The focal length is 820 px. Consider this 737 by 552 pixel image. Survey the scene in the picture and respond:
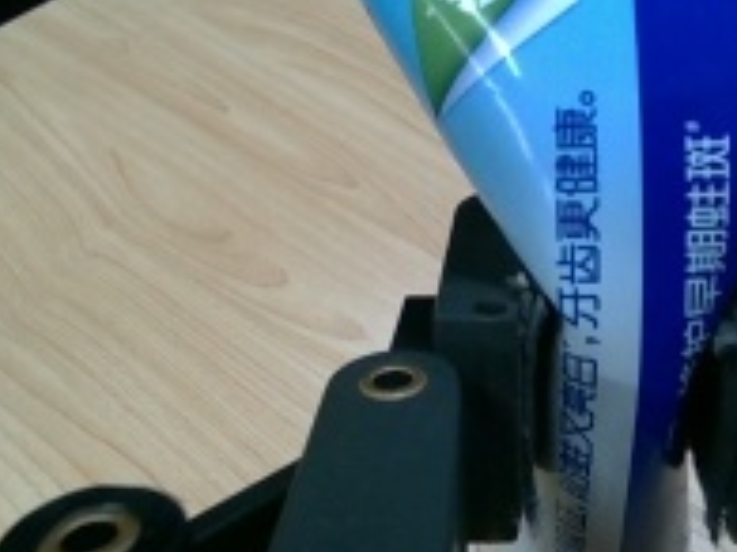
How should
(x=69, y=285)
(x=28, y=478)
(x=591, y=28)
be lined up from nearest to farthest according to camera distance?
(x=591, y=28) < (x=28, y=478) < (x=69, y=285)

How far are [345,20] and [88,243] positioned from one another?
0.20m

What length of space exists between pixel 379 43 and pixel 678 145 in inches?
17.07

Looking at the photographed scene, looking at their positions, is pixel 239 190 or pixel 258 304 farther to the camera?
pixel 239 190

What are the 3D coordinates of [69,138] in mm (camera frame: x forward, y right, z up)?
(471, -155, 74)

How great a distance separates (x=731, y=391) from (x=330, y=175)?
0.36 m

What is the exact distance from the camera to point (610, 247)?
7.7cm

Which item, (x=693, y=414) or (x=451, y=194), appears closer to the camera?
(x=693, y=414)

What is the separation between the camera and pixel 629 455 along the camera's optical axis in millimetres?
84

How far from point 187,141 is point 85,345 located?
0.416 ft

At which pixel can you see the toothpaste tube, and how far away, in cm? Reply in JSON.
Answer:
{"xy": [625, 134], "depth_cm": 7.3}

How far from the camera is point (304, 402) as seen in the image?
0.35 meters

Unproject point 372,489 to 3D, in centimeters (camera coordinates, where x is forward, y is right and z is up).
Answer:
(6.2, 0.1, -1.6)

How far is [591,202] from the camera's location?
7.6cm

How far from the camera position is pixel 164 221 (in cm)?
42.3

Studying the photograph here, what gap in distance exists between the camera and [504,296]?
0.08 meters

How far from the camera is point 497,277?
0.278ft

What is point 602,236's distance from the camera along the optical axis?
76 mm
